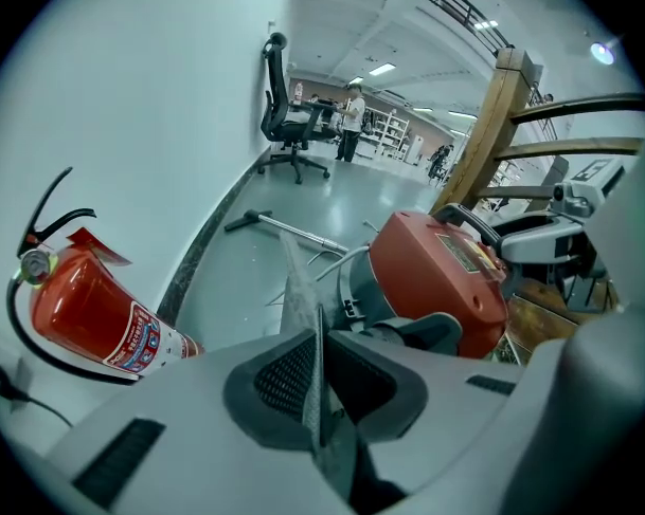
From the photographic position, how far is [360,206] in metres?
1.187

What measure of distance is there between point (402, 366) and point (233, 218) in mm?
919

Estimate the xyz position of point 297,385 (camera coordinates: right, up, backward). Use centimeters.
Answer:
(-1.5, -7.7, -8.0)

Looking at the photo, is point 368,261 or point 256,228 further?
point 256,228

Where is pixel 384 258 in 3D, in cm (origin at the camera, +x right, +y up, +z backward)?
(7.1, -0.1, -17.5)

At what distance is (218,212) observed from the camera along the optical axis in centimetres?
67.5

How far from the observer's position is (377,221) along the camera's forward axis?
1.088 m

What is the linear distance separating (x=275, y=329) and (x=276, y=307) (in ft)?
0.246

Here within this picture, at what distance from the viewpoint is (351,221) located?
1.003 metres

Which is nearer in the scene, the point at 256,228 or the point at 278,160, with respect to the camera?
the point at 256,228

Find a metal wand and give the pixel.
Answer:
(287, 228)

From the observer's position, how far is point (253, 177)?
1.201 meters

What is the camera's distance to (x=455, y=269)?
12.5cm

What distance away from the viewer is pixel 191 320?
394 millimetres

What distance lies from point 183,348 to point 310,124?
137.8 centimetres

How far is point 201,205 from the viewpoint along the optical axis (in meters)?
0.531

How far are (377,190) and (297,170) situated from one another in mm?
865

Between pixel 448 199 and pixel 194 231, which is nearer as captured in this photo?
pixel 194 231
